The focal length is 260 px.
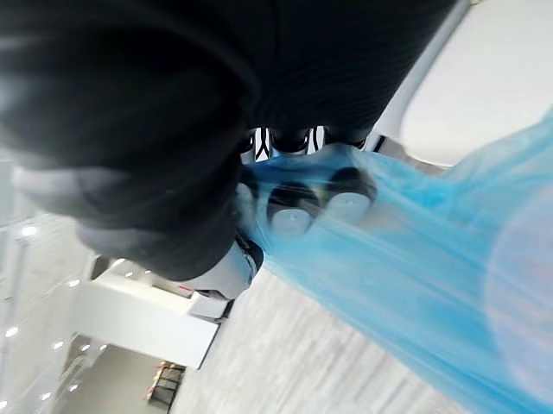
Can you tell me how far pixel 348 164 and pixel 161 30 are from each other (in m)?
0.06

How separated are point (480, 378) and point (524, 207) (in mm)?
68

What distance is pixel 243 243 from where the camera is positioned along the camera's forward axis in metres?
0.10

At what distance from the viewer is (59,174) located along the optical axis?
48 mm

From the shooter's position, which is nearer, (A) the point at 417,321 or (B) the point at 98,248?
(B) the point at 98,248

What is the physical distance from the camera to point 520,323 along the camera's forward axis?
0.09 m

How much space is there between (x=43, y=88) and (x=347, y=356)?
1.19m

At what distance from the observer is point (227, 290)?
0.320 feet

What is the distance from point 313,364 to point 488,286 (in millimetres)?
1306

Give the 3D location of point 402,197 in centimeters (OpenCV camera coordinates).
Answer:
(4.6, -0.7, 9.0)

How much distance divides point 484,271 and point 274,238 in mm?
75

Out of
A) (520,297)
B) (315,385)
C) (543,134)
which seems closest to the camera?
(520,297)

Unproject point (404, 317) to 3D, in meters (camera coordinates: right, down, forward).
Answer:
(0.050, 0.037, 0.096)

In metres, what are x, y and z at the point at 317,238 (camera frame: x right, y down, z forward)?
(0.016, 0.007, 0.087)

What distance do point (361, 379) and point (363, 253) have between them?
1.06m

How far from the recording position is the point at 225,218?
2.95 inches

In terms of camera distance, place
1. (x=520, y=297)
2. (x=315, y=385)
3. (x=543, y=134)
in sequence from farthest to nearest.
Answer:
(x=315, y=385), (x=543, y=134), (x=520, y=297)

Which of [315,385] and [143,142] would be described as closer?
[143,142]

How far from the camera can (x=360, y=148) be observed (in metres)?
0.09

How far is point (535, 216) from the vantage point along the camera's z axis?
0.10 m

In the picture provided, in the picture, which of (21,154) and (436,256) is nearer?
(21,154)

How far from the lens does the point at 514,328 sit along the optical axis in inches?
3.34

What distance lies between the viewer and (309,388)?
45.73 inches
